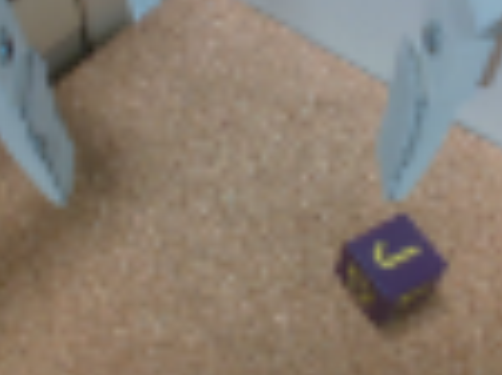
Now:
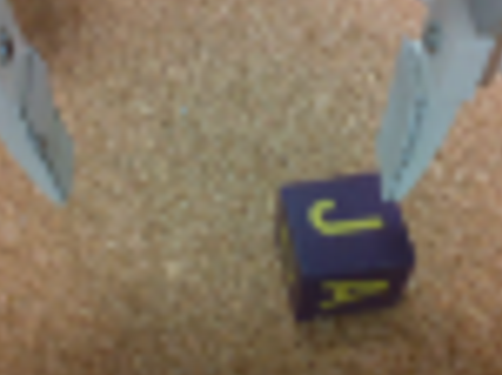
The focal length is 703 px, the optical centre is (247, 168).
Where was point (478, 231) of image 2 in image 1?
[458, 226]
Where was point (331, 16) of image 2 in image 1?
[299, 95]
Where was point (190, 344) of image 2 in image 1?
[316, 364]
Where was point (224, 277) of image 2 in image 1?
[316, 312]
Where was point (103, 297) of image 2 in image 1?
[244, 353]
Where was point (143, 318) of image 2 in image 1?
[277, 358]
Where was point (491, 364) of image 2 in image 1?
[500, 311]
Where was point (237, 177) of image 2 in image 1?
[291, 238]
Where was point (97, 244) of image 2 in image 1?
[220, 318]
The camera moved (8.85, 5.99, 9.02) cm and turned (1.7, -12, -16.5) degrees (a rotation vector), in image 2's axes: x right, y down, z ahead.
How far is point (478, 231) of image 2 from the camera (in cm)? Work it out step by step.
Match in image 1: (458, 226)
Lens distortion: small
With the camera's turn undone = (458, 226) rotated by (-1.7, 12, 16.5) degrees = (599, 338)
Parallax in x = 599 - 478 = 121 px
Pixels from centre = 599 - 247 = 352 px
Depth = (focal length · move right - pixels from centre · move ahead) / parallax = (703 · 8.85 - 352 · 9.02) / 121 = (6221.55 - 3175.04) / 121 = 3046.51 / 121 = 25.2 cm
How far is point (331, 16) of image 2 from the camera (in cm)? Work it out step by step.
Match in image 1: (299, 95)
Lens distortion: small
With the camera's turn undone = (299, 95) rotated by (-1.7, 12, 16.5) degrees = (466, 153)
Parallax in y = 153 - 16 = 137 px
Pixels from centre = 153 - 168 = -15 px
Depth = (focal length · move down - pixels from centre · move ahead) / parallax = (703 · 5.99 - (-15) · 9.02) / 137 = (4210.97 - (-135.3)) / 137 = 4346.27 / 137 = 31.7 cm
